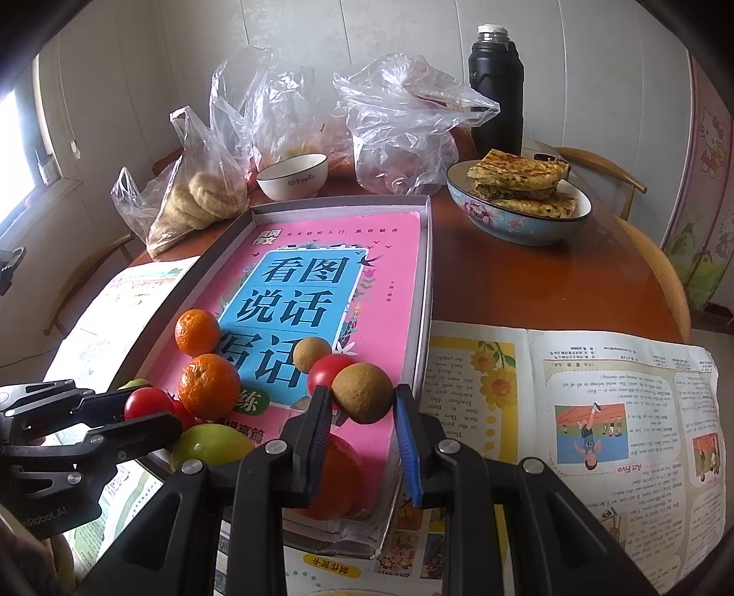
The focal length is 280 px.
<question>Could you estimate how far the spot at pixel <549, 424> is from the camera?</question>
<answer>0.139 meters.</answer>
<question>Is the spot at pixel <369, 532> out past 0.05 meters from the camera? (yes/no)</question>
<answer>Yes.</answer>
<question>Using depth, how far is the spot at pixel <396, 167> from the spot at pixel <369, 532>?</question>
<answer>0.370 meters.</answer>
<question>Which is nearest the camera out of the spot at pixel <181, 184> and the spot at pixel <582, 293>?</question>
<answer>The spot at pixel <582, 293>.</answer>
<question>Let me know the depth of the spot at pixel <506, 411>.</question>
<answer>0.152 meters.</answer>
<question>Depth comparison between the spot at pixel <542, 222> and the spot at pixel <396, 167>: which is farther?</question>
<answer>The spot at pixel <396, 167>.</answer>
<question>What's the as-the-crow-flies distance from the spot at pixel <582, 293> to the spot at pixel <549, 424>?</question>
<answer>0.146 meters.</answer>
